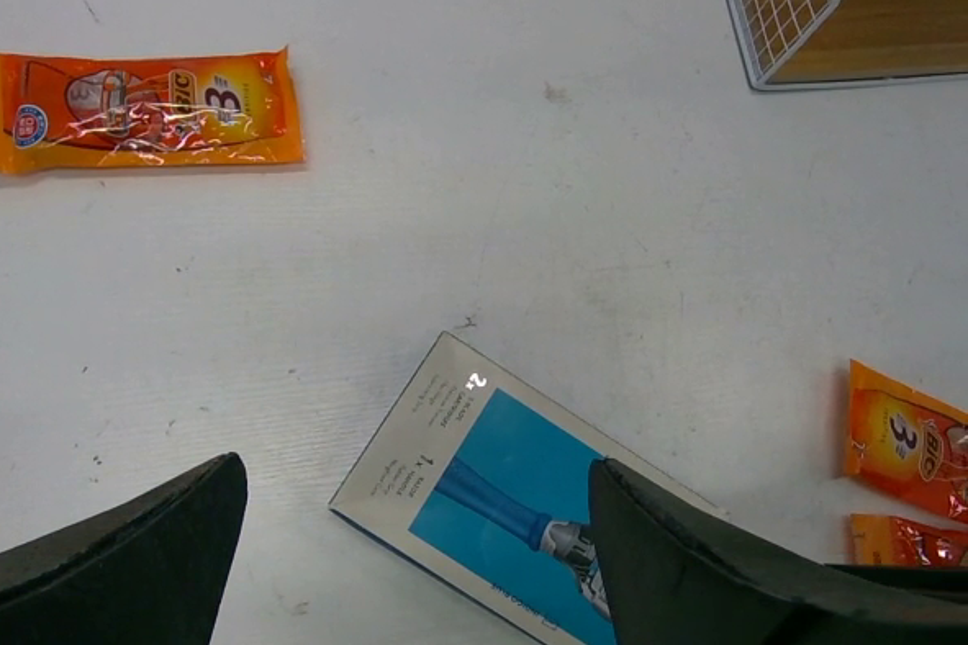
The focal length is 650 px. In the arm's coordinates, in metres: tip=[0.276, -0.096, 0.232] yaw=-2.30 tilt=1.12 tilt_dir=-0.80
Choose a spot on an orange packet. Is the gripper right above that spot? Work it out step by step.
Orange packet: at (27, 112)
Spot straight below the gripper: (383, 508)
Offset right in the picture ≈ -0.204 m
Offset up in the picture ≈ 0.210 m
Picture right, in the arm's axes = (cos(yaw), sin(yaw)) = (cos(-2.30), sin(-2.30)) = (-0.666, -0.746)
Picture up, in the arm's axes = (-sin(yaw), cos(yaw)) = (0.746, -0.666)
Move = offset right · picture right + offset up · picture up = -0.204 · (-0.666, -0.746) + 0.210 · (0.746, -0.666) = (0.293, 0.012) m
New position = tip + move = (0.276, -0.096) + (0.293, 0.012) = (0.569, -0.084) m
Distance to move = √(0.293² + 0.012²) = 0.293 m
Lined up (within 0.02 m)? 0.293 ≥ 0.02, so no
